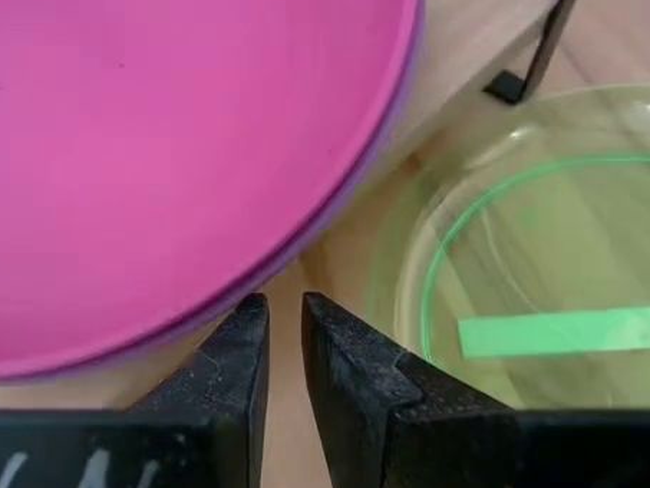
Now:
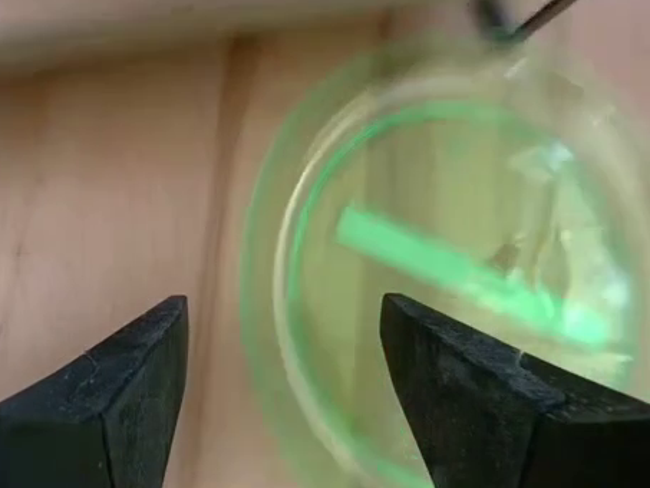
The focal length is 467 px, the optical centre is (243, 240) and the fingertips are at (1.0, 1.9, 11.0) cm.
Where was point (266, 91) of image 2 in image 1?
[339, 260]
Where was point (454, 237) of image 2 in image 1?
[584, 298]
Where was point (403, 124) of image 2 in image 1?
[470, 221]
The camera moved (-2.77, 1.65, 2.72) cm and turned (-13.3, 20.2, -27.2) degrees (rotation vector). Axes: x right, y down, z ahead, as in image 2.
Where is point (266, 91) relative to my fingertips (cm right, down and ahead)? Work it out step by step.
Same point in image 1: (339, 260)
Lens distortion: small
With the camera's turn undone = (339, 260) rotated by (13.3, -20.2, 27.2) degrees = (184, 157)
Shift in x = 184 − 266 = -82 px
Pixels from centre = 184 − 243 = -59 px
Depth = (focal length × move right − pixels from centre × move ahead) / shift = (467 × (-2.77) − (-59) × 2.72) / (-82) = (-1293.59 − (-160.48)) / (-82) = -1133.11 / (-82) = 13.8 cm
Right of the camera = (x − centre x) × depth / focal length = (266 − 243) × 13.8 / 467 = 0.7 cm
Down from the camera = (y − centre y) × depth / focal length = (91 − 240) × 13.8 / 467 = -4.4 cm
From the fingertips = (right, down, depth) − fingertips = (0.7, -4.4, 13.8) − (1.0, 1.9, 11.0) = (-0.3, -6.3, 2.8) cm
Would closing now pinch that exact spot? no
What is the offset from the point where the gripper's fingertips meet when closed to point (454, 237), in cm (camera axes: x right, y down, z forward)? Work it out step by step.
Same point in image 1: (584, 298)
Lens distortion: small
With the camera's turn undone = (584, 298) rotated by (13.3, -20.2, 27.2) degrees = (347, 280)
Shift in x = 347 − 454 = -107 px
Pixels from centre = 347 − 243 = 104 px
Depth = (focal length × move right − pixels from centre × move ahead) / shift = (467 × (-2.77) − 104 × 2.72) / (-107) = (-1293.59 − 282.88) / (-107) = -1576.47 / (-107) = 14.7 cm
Right of the camera = (x − centre x) × depth / focal length = (454 − 243) × 14.7 / 467 = 6.6 cm
Down from the camera = (y − centre y) × depth / focal length = (237 − 240) × 14.7 / 467 = -0.1 cm
From the fingertips = (right, down, depth) − fingertips = (6.6, -0.1, 14.7) − (1.0, 1.9, 11.0) = (5.6, -2.0, 3.7) cm
Would closing now pinch that exact spot? no
